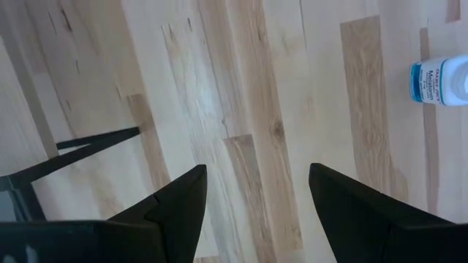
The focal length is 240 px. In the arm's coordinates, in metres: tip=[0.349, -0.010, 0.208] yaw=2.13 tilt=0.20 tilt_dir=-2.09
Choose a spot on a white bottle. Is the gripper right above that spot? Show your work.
White bottle: pixel (439, 74)
Spot straight below the gripper: (259, 120)
Error right in the image ≈ 0.186 m
Error up in the image ≈ 0.057 m
Image right, in the arm's axes = (cos(yaw), sin(yaw)) = (cos(2.13), sin(2.13)) = (-0.531, 0.848)
Image up, in the arm's axes = (-sin(yaw), cos(yaw)) = (-0.848, -0.531)
Move = error right * image right + error up * image up = 0.186 * (-0.531, 0.848) + 0.057 * (-0.848, -0.531) = (-0.147, 0.127) m
Target = tip + move = (0.349, -0.010) + (-0.147, 0.127) = (0.202, 0.117) m
Distance to move = sqrt((-0.147)^2 + 0.127^2) = 0.194 m
Lined up (within 0.02 m)? 0.194 >= 0.02, so no
